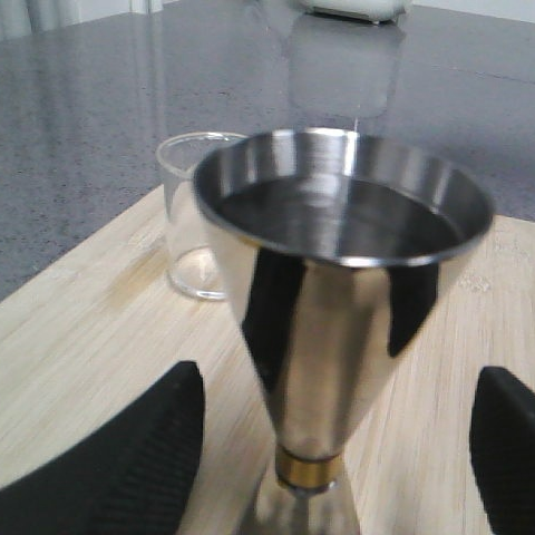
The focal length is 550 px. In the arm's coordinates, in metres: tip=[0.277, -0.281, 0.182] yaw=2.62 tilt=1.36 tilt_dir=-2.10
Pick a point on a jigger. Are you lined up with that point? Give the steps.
Jigger: pixel (343, 231)
Spot straight below the gripper: (341, 400)
Error right in the image ≈ -0.002 m
Error up in the image ≈ 0.009 m
Image right, in the arm's axes = (cos(yaw), sin(yaw)) = (cos(2.62), sin(2.62)) = (-0.867, 0.498)
Image up, in the arm's axes = (-sin(yaw), cos(yaw)) = (-0.498, -0.867)
Move = error right × image right + error up × image up = -0.002 × (-0.867, 0.498) + 0.009 × (-0.498, -0.867) = (-0.003, -0.009) m
New position = tip + move = (0.277, -0.281) + (-0.003, -0.009) = (0.274, -0.290) m
Length of the move = √((-0.003)² + (-0.009)²) = 0.009 m
Lined up (within 0.02 m)? 0.009 < 0.02, so yes
